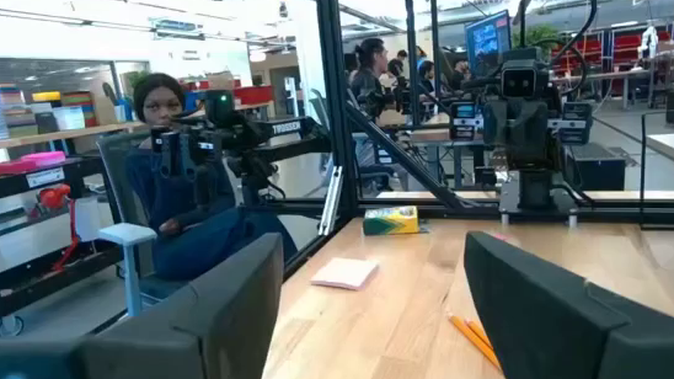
Question: i need the depth for the surface at (283,212)
Answer in inches. No need to be exact. Digits only.
Answer: 36

Question: How far back from the lens is the surface at (63,134) in inches? No need to be exact. Digits only.
Answer: 85

Question: Depth to the surface at (337,295), please. Answer in inches. No need to be exact. Digits only.
Answer: 21

Question: Depth to the surface at (186,57), please. Answer in inches. No need to be exact. Digits only.
Answer: 184

